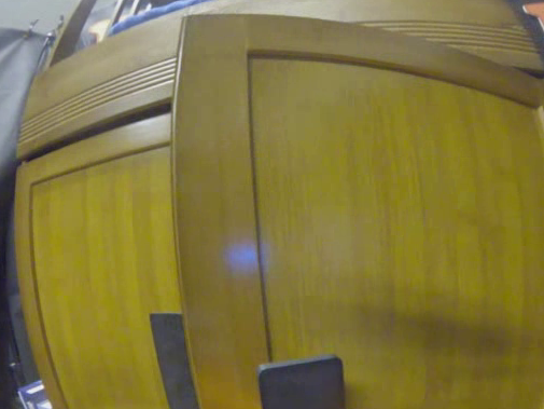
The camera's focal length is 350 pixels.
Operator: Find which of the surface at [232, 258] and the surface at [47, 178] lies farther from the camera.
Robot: Probably the surface at [47, 178].
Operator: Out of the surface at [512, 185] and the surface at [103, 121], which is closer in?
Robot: That would be the surface at [512, 185].
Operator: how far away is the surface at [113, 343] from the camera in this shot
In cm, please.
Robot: I'd say 27.7 centimeters.
